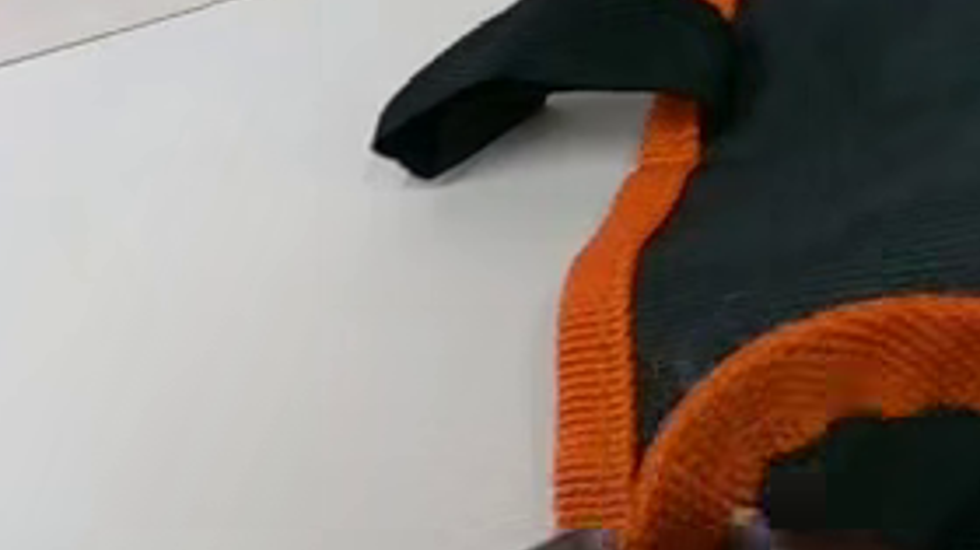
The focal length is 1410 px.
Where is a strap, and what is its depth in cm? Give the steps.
Position in the image: (610, 26)
Edge pixels: (393, 99), (723, 20)
Size in the image = sqrt((723 - 393)^2 + (99 - 20)^2) = 339 px
True size ≈ 4.4 cm
Distance from the camera = focal length * true size / size in the image = 1410 * 4.4 / 339 = 18.3 cm
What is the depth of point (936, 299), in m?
0.112
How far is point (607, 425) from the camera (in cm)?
13.9
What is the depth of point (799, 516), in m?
0.112
